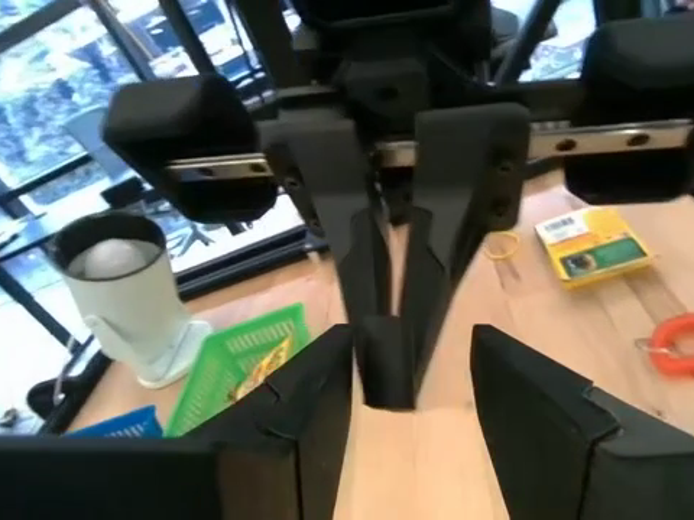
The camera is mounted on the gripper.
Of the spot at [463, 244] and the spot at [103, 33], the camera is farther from the spot at [103, 33].
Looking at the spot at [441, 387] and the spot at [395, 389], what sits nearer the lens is the spot at [395, 389].
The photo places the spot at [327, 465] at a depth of 7.6 centimeters.
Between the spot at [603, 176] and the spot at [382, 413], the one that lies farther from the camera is the spot at [382, 413].
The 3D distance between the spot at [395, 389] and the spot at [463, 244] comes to 4.6 centimeters.
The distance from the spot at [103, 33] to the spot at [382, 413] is 330.4 centimeters.
